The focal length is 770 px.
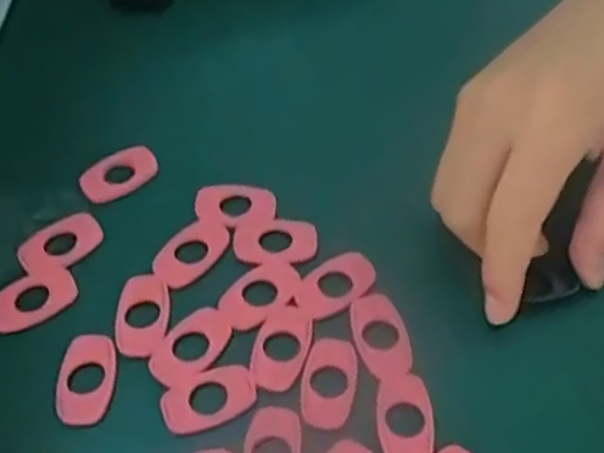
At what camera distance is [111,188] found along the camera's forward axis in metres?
0.323

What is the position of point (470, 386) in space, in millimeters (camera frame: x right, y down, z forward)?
(63, 60, 287)

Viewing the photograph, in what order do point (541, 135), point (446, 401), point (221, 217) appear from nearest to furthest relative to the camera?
point (541, 135) → point (446, 401) → point (221, 217)

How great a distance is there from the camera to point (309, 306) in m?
0.290

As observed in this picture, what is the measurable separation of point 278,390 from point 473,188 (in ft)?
0.328

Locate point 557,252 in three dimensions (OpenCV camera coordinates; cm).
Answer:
(9.6, 1.0, 28.8)

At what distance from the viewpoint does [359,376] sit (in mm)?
272

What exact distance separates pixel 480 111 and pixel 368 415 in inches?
4.55

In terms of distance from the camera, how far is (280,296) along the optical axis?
0.292 metres

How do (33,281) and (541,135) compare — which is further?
(33,281)

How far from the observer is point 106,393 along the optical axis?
270mm

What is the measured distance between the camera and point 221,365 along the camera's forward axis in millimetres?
276

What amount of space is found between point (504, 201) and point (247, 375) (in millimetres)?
109

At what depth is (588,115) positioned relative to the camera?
257mm

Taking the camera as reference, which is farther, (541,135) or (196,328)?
(196,328)

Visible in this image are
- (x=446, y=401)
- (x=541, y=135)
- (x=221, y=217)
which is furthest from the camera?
(x=221, y=217)

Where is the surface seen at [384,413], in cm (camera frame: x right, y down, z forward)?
(2.8, 6.4, 26.4)

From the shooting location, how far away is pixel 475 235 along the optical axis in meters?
0.279

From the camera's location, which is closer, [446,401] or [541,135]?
[541,135]

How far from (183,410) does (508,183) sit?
0.450 feet

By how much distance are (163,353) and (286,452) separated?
0.057 metres

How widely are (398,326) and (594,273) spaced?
77 millimetres

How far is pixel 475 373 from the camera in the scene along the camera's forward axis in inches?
11.42
